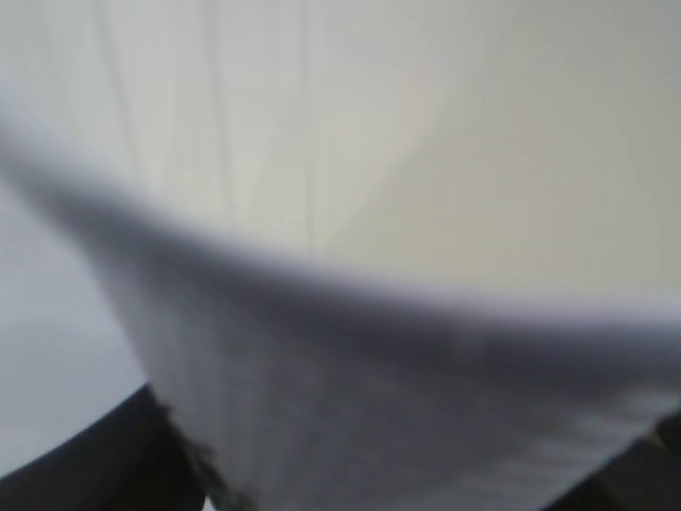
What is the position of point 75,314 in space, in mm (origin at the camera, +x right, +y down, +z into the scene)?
(-191, 52, 374)

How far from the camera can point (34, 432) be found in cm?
30.9

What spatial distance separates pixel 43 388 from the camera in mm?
327

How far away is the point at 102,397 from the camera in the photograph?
33.7cm

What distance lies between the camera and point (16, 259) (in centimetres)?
39.4

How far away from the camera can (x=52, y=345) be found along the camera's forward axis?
1.150 ft

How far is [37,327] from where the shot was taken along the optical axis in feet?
1.174

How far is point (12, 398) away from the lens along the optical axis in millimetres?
317

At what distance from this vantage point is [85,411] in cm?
32.7

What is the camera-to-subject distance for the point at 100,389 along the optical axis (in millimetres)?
340

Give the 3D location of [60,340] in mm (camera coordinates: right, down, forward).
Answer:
(-192, 67, 356)

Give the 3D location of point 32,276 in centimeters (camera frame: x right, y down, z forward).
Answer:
(-22.9, 2.6, 38.8)
